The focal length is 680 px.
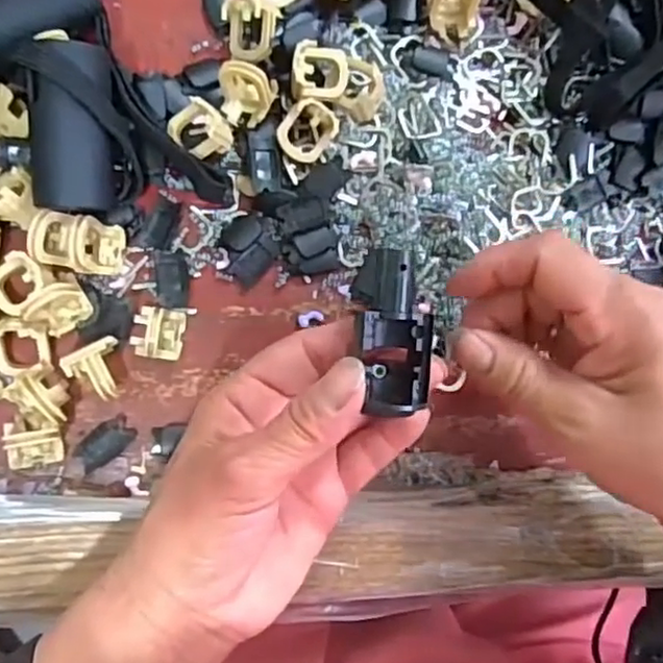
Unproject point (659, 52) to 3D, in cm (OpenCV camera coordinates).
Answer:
(14.3, -12.1, 30.1)

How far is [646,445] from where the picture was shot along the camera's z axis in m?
0.216

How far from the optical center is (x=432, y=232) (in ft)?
0.999

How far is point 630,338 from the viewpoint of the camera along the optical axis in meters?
0.214

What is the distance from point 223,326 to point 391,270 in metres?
0.106

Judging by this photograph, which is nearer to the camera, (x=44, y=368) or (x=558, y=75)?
(x=44, y=368)

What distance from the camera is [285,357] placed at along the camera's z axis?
0.241 metres

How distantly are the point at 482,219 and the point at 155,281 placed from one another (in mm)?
144

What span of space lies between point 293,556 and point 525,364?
10.5 cm

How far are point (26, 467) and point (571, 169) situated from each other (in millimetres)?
272

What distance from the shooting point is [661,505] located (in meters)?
0.224

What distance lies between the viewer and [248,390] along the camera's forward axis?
0.237 meters

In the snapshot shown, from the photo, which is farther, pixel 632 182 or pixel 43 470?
pixel 632 182

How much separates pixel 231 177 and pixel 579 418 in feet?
0.579

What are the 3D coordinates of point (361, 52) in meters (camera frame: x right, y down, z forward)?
(0.014, -0.127, 0.316)

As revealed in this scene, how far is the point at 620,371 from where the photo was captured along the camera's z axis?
0.219 metres

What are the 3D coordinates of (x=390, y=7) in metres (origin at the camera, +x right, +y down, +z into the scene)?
(0.027, -0.149, 0.319)

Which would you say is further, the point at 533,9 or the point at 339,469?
the point at 533,9

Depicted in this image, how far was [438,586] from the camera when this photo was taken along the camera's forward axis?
288mm

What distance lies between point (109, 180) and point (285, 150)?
0.074 m

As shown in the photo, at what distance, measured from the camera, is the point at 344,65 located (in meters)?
0.295
